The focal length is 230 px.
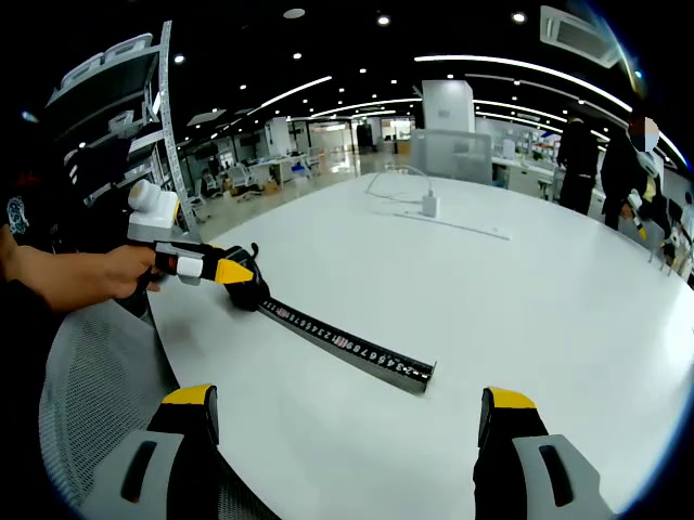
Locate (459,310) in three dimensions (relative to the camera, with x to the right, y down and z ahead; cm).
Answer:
(14.2, 4.4, 27.3)

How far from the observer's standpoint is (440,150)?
3.252ft

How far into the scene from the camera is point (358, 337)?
0.848ft

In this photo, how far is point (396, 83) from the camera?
12.228 feet

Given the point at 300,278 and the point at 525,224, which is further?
the point at 525,224

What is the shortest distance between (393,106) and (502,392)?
6.221m

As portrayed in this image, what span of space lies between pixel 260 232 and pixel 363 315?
0.416 metres

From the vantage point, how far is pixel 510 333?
22.7 centimetres

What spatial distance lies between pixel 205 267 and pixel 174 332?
155 mm

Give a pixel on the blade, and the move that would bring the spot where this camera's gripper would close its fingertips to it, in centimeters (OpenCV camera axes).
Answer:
(347, 347), offset (-0.6, 1.4, 11.2)

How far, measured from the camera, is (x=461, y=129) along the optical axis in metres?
3.482

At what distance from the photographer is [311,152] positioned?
4682 mm

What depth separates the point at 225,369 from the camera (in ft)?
0.749

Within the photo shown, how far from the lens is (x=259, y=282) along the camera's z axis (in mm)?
310

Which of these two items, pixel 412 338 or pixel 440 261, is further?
pixel 440 261

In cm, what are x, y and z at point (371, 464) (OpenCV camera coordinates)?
(1.8, 15.1, 13.9)

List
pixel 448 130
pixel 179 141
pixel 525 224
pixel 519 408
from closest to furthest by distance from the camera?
1. pixel 519 408
2. pixel 525 224
3. pixel 448 130
4. pixel 179 141

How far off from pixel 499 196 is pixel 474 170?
0.317 metres
